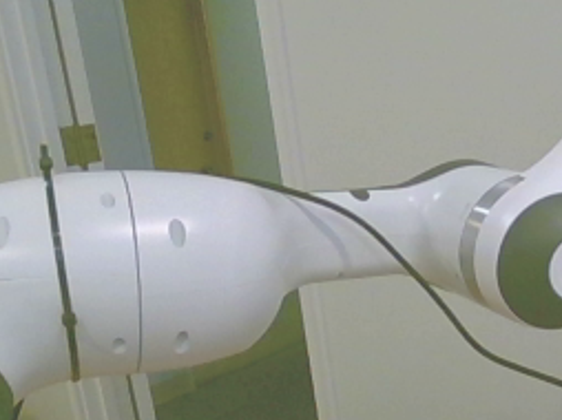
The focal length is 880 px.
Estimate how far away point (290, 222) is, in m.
0.538
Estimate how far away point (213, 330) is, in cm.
44.2
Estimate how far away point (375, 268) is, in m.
0.607
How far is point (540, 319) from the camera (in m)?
0.533
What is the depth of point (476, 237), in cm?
54.3
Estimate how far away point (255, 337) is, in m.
0.471
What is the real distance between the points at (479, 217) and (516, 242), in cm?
4.1
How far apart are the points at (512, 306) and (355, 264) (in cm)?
11.9
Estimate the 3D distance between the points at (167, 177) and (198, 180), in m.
0.016
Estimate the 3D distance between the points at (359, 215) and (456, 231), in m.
0.068
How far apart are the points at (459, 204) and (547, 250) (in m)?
0.087
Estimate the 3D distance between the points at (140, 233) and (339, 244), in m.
0.183
